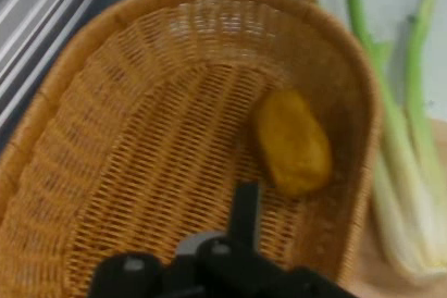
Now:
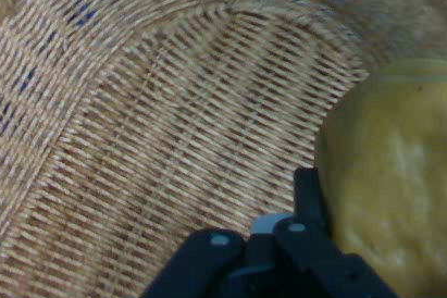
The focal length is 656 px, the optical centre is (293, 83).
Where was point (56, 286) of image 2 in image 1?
[115, 231]
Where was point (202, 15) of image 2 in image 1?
[191, 70]
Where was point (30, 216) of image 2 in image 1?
[96, 193]
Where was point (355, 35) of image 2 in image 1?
[286, 70]
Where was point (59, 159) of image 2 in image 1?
[111, 158]
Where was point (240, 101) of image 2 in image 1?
[221, 114]
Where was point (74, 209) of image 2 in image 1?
[123, 186]
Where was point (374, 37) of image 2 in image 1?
[296, 68]
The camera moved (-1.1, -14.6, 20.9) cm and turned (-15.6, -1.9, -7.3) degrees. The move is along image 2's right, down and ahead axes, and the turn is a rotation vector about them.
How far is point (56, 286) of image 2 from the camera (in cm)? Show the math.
Match in image 1: (115, 231)
Lens distortion: small
With the camera's turn undone = (115, 231) rotated by (15.6, 1.9, 7.3) degrees = (136, 28)
Disparity in y = 28 - 286 = -258 px
Pixels from centre = 28 - 83 = -55 px
Depth = (focal length * move down - pixels from centre * move ahead) / disparity = (656 * (-14.6) - (-55) * 20.9) / (-258) = (-9577.6 - (-1149.5)) / (-258) = -8428.1 / (-258) = 32.7 cm
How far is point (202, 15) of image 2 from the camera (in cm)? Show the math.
Match in image 1: (191, 70)
Lens distortion: small
With the camera's turn undone = (191, 70) rotated by (15.6, 1.9, 7.3) degrees = (223, -126)
Disparity in y = -126 - 15 = -141 px
Pixels from centre = -126 - 83 = -209 px
Depth = (focal length * move down - pixels from centre * move ahead) / disparity = (656 * (-14.6) - (-209) * 20.9) / (-141) = (-9577.6 - (-4368.1)) / (-141) = -5209.5 / (-141) = 36.9 cm
